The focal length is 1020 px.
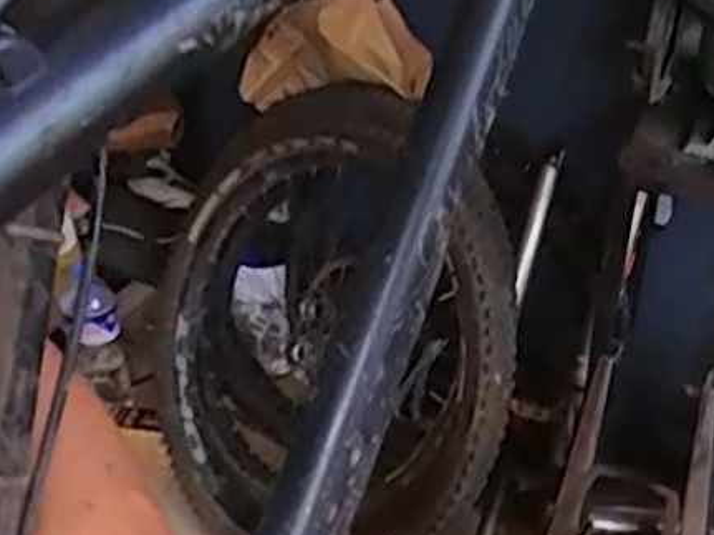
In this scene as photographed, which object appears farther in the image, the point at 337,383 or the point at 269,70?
the point at 269,70

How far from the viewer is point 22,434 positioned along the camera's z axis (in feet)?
1.100

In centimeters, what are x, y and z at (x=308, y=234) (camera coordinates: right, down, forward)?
(-6.9, -4.9, 155.2)

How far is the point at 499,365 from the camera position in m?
1.235

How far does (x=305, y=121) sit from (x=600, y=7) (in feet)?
1.812

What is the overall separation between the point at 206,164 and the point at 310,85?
0.846 ft

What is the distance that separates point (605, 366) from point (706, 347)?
0.992ft

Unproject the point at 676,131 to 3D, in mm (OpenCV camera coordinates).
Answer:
(363, -156, 1129)

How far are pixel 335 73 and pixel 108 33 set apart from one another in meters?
1.317

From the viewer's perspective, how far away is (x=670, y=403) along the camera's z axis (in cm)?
151.4

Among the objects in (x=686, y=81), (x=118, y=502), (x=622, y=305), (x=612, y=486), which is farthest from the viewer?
(x=612, y=486)

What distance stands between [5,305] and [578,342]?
3.952ft

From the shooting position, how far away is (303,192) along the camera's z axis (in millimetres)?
1510

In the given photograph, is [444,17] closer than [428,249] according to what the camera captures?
No

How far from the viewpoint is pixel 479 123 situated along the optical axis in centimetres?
28.2

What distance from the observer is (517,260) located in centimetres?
134.4

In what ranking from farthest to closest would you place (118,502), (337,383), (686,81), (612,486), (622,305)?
(612,486) → (622,305) → (686,81) → (118,502) → (337,383)

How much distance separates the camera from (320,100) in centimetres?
149.1

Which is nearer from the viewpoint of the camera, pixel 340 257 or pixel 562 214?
pixel 562 214

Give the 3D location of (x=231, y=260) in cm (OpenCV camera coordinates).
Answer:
(-19.6, -1.0, 166.8)

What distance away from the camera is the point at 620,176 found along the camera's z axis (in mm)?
1138

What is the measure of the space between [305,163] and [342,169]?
0.059 m

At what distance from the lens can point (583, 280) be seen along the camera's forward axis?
1360 millimetres
